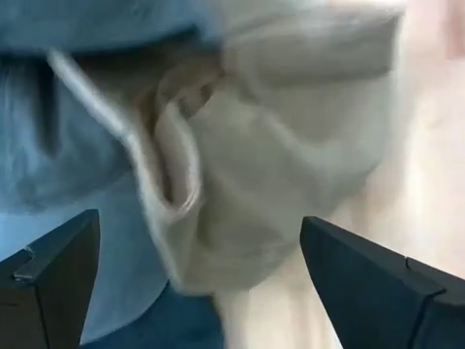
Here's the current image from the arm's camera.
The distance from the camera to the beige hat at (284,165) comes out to 18.6 cm.
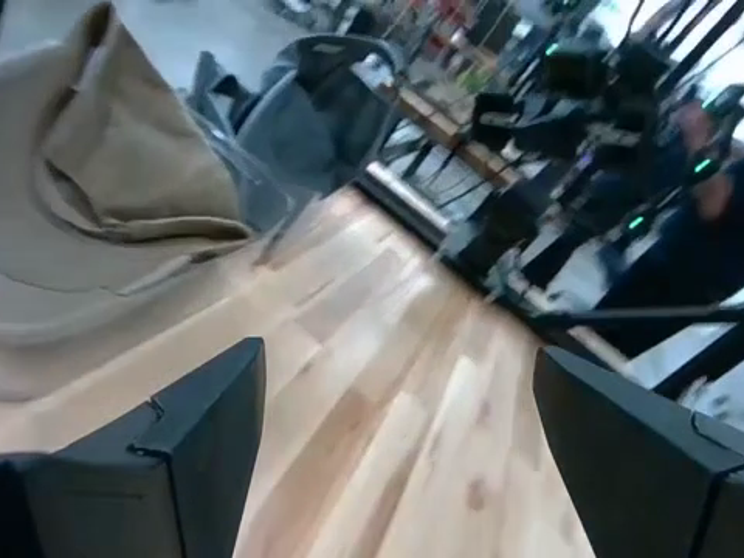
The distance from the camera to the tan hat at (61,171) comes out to 35.1 cm.
